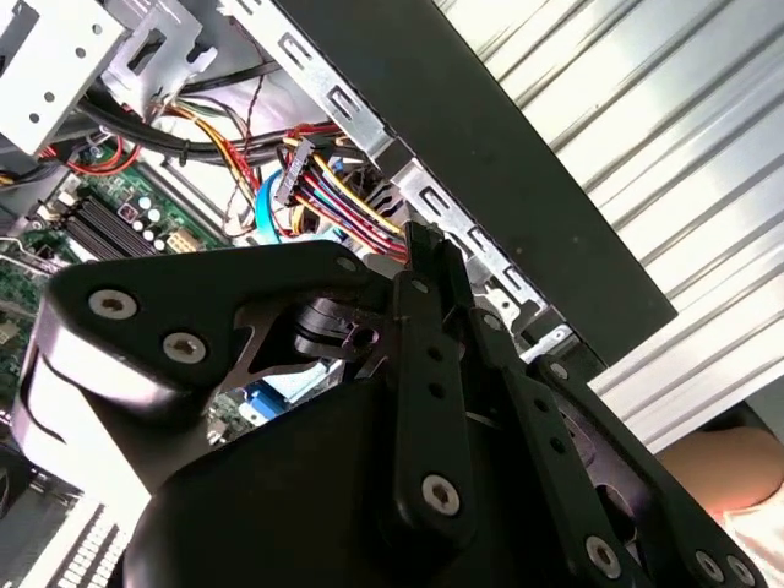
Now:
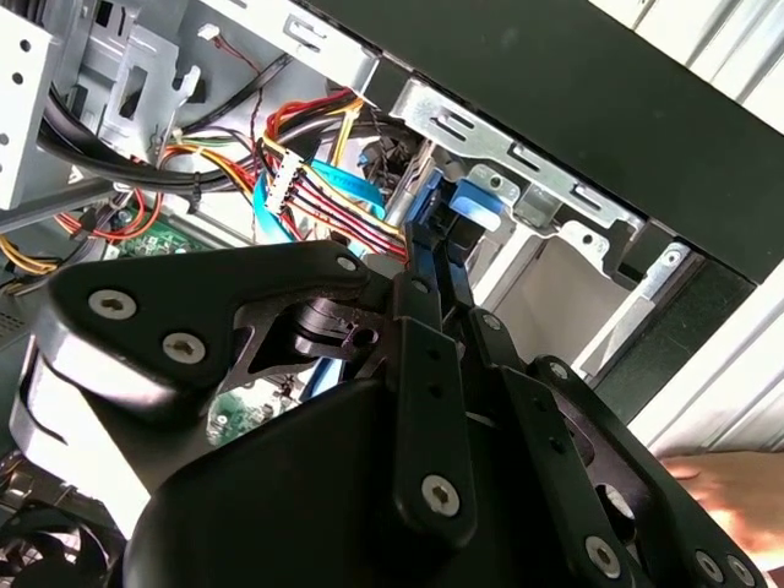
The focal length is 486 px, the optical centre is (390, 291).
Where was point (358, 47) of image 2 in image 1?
[381, 126]
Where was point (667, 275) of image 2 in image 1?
[552, 345]
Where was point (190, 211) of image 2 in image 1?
[163, 164]
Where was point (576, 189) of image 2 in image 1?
[507, 270]
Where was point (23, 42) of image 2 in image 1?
[95, 25]
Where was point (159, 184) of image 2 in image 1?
[152, 143]
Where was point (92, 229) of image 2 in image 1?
[66, 161]
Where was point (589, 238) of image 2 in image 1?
[507, 304]
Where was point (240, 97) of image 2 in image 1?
[241, 76]
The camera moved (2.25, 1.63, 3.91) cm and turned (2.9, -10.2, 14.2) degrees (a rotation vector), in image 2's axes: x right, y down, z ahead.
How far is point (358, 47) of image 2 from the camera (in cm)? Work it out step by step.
In image 1: (381, 126)
Lens distortion: small
Without the rotation = (381, 126) rotated by (-2.9, 10.2, -14.2) degrees = (430, 149)
Shift in y = 149 - 47 = 102 px
Pixels from centre = 149 - 291 = -142 px
Depth = (focal length * move down - pixels from centre * move ahead) / shift = (486 * 1.63 - (-142) * 3.91) / 102 = (792.18 - (-555.22)) / 102 = 1347.4 / 102 = 13.2 cm
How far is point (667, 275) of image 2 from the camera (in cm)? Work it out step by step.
In image 1: (552, 345)
Lens distortion: small
Without the rotation = (552, 345) rotated by (-2.9, 10.2, -14.2) degrees = (668, 319)
Shift in y = 319 - 275 = 44 px
Pixels from centre = 319 - 291 = 28 px
Depth = (focal length * move down - pixels from centre * move ahead) / shift = (486 * 1.63 - 28 * 3.91) / 44 = (792.18 - 109.48) / 44 = 682.7 / 44 = 15.5 cm
